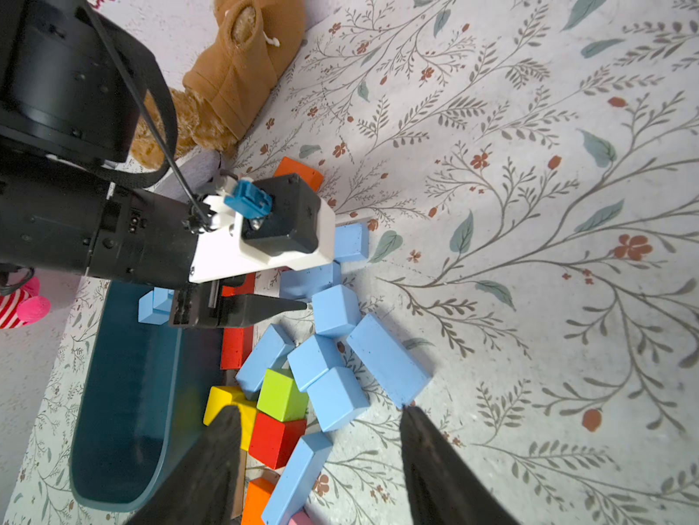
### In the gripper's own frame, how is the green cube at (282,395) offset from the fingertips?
left 33 millimetres / down 108 millimetres / forward 100 millimetres

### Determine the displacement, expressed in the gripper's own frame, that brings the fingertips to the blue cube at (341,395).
right 13 millimetres / down 86 millimetres / forward 82 millimetres

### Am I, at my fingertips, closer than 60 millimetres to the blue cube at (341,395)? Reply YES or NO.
NO

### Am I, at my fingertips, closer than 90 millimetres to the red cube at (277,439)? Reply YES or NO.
NO

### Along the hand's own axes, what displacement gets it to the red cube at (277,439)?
left 35 millimetres / down 127 millimetres / forward 79 millimetres

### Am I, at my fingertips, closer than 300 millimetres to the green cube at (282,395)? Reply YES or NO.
YES

